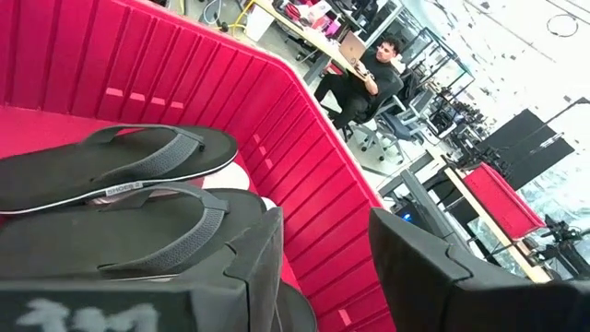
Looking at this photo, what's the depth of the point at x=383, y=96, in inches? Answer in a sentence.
In camera coordinates, the point at x=383, y=96 has a depth of 127 in.
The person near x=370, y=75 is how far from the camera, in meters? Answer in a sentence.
The distance between the lens and the person near x=370, y=75 is 2.97 m.
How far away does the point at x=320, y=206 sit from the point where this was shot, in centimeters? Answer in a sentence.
The depth of the point at x=320, y=206 is 46 cm.
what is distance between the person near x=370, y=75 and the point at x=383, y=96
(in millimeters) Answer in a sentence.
Going straight from the person near x=370, y=75 to the point at x=383, y=96 covers 369 mm.
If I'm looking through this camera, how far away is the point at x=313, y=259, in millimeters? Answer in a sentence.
From where the picture was taken, the point at x=313, y=259 is about 467 mm away.
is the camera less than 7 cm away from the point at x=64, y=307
yep
